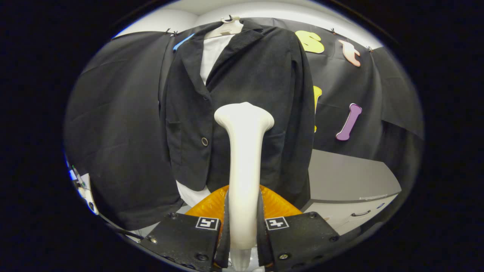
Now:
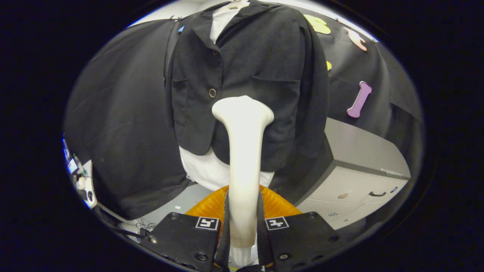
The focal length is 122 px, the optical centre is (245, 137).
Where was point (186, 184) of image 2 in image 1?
[180, 204]
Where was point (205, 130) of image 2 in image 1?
[199, 172]
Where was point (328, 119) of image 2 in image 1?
[313, 153]
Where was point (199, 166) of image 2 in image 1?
[195, 197]
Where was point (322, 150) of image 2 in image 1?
[304, 189]
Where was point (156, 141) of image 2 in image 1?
[151, 163]
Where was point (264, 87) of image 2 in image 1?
hidden
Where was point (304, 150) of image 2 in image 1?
[287, 188]
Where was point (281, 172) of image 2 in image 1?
hidden
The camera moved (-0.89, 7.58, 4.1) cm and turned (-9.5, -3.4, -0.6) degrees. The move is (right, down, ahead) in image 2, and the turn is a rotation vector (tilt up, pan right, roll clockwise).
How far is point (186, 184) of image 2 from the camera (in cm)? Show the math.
Same point in image 1: (180, 204)
Lens distortion: too large to triangulate
Depth ≈ 123.5 cm
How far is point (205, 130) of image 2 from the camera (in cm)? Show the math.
Same point in image 1: (199, 172)
Lens distortion: too large to triangulate
Depth ≈ 28.8 cm
